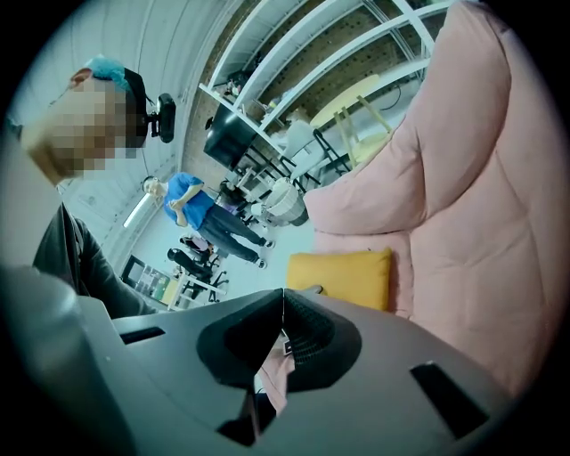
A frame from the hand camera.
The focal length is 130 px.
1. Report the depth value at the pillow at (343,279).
Roughly 34.8 centimetres
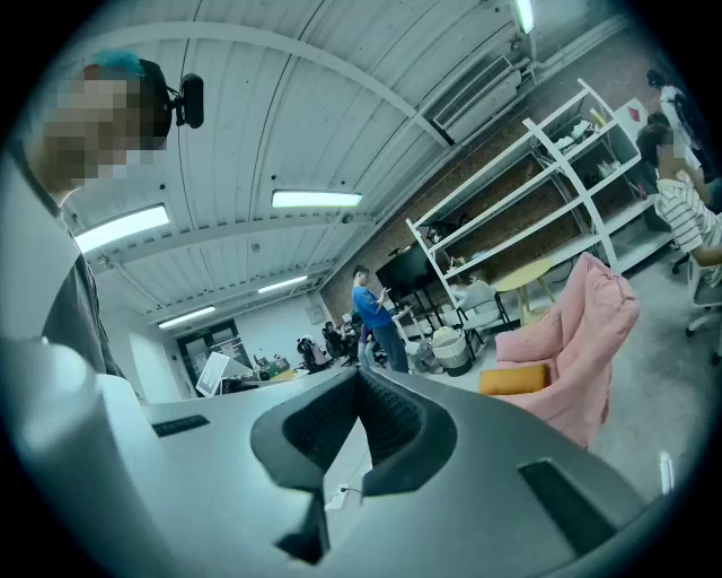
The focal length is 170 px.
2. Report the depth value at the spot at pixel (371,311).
Roughly 180.5 centimetres
